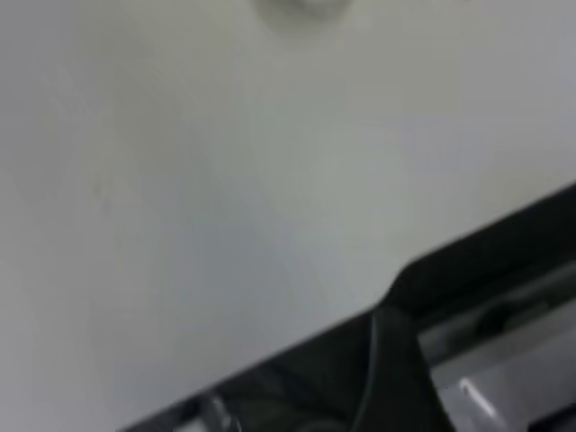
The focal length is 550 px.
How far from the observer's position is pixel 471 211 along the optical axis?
0.542 metres

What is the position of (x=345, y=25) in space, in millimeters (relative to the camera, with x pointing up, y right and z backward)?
(194, 50, -547)

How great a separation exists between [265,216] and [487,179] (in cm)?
22.0

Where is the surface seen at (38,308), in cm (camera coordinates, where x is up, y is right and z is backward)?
(-8.3, -24.6, -53.6)

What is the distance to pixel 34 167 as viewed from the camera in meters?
0.539

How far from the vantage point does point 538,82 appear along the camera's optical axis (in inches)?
21.42

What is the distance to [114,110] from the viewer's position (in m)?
0.541

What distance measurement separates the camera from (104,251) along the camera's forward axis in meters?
0.538

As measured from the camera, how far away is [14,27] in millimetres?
543

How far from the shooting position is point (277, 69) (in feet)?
1.786

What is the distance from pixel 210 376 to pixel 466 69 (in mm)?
391

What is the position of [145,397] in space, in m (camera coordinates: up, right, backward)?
(-0.169, -0.143, -0.535)

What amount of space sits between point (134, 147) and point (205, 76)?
0.098m

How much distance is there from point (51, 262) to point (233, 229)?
177 millimetres

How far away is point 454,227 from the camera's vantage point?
54.1cm

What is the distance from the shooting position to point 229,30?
54.5 cm

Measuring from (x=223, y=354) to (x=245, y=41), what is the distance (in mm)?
307

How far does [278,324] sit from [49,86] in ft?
1.056
